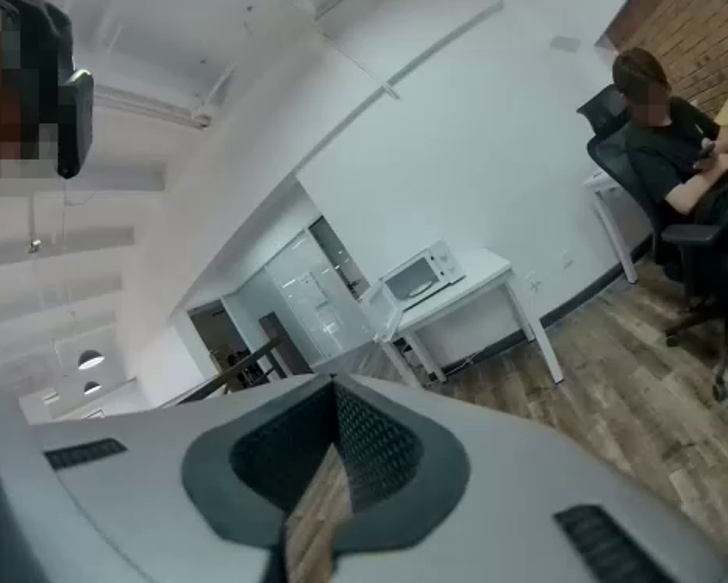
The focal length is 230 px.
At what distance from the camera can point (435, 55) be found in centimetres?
126.4

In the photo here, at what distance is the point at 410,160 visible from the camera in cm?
158.4

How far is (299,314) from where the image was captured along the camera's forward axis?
15.825ft

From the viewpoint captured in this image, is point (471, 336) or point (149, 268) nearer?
point (471, 336)

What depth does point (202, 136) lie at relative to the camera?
2.002 m

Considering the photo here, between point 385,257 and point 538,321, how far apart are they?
1134mm

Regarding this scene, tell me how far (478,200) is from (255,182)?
195.2cm

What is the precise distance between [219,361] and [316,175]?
297.2cm

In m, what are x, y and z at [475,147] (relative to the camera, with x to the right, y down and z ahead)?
(0.817, -0.982, 1.430)

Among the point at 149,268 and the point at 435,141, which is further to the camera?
the point at 149,268

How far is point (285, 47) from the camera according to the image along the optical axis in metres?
1.464

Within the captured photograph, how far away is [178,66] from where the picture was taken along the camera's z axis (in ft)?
3.813

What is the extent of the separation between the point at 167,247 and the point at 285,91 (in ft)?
8.849

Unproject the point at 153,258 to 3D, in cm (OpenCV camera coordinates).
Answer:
(-334.9, -44.0, 290.7)

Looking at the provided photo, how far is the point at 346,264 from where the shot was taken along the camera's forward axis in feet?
14.284

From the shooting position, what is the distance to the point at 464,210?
158.9cm

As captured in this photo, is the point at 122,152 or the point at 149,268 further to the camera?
the point at 149,268

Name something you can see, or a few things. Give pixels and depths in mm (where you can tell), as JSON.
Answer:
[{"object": "black chair", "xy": [713, 230]}, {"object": "microwave", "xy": [419, 274], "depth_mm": 1440}, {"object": "white table", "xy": [483, 269], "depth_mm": 1233}]
